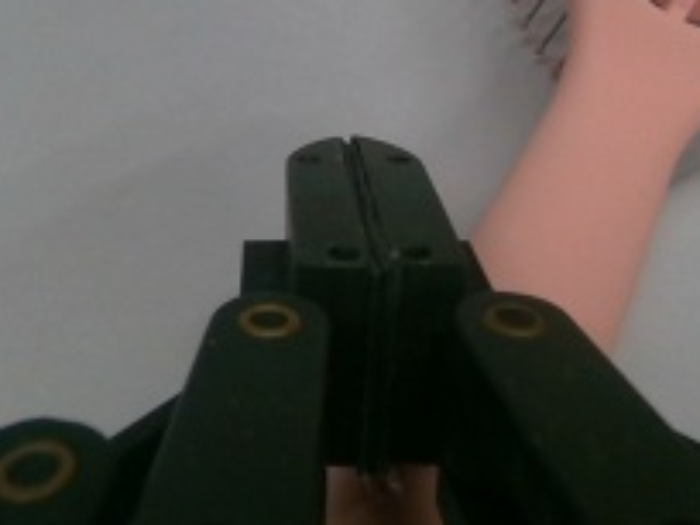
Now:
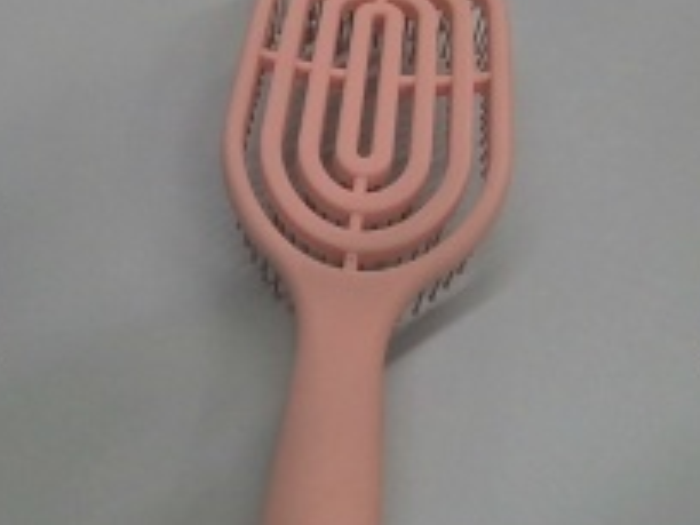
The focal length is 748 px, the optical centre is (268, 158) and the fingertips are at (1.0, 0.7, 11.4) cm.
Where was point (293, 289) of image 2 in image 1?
[578, 15]
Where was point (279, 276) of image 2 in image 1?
[562, 4]
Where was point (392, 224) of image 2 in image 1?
out of view
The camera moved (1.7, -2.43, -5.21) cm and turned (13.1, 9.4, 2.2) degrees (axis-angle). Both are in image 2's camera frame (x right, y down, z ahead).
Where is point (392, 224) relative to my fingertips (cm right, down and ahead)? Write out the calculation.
Same point in image 1: out of view, so can't triangulate
Estimated depth: about 18.7 cm
Right of the camera = (x - centre x) * depth / focal length = (392 - 268) * 18.7 / 748 = 3.1 cm
Down from the camera = (y - centre y) * depth / focal length = (224 - 158) * 18.7 / 748 = 1.7 cm
Offset = (right, down, depth) - fingertips = (3.1, 1.7, 18.7) - (1.0, 0.7, 11.4) = (2.1, 1.0, 7.3) cm
Between the fingers? no
